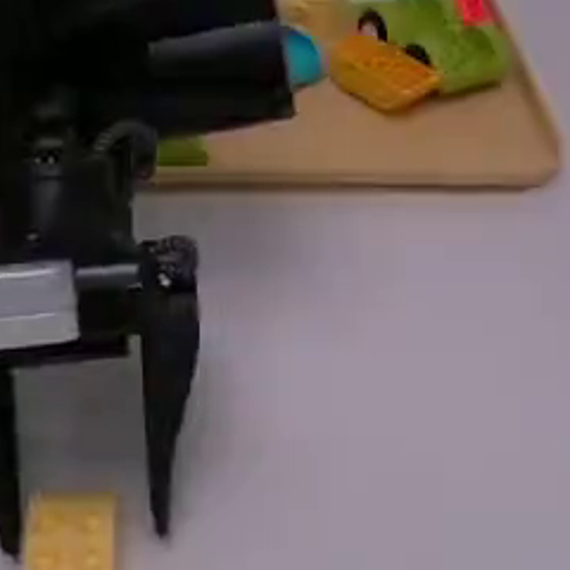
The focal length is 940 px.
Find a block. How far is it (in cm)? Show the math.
Location: (70, 533)
Opposite edges: (22, 553), (115, 553)
Size in pixels = 115 − 22 = 93 px
Actual size ≈ 3.3 cm
Depth = focal length × actual size / size in pixels = 940 × 3.3 / 93 = 33.4 cm
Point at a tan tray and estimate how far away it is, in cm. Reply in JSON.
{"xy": [492, 138], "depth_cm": 53.7}
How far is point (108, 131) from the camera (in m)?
0.339
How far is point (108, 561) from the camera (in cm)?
32.8
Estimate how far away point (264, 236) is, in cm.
48.1
